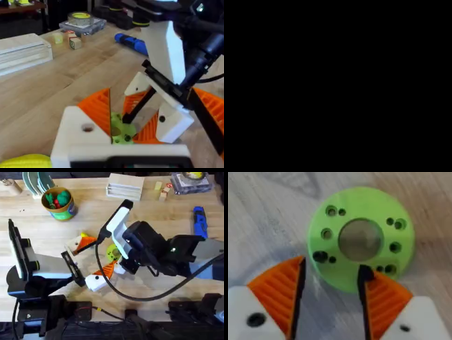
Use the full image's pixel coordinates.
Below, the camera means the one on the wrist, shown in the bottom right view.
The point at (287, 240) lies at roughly 22.5cm from the camera.
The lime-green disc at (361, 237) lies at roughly 22.5cm from the camera.
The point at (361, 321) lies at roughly 23.0cm from the camera.
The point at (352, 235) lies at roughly 22.4cm from the camera.
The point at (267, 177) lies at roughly 22.2cm from the camera.
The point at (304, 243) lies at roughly 22.6cm from the camera.
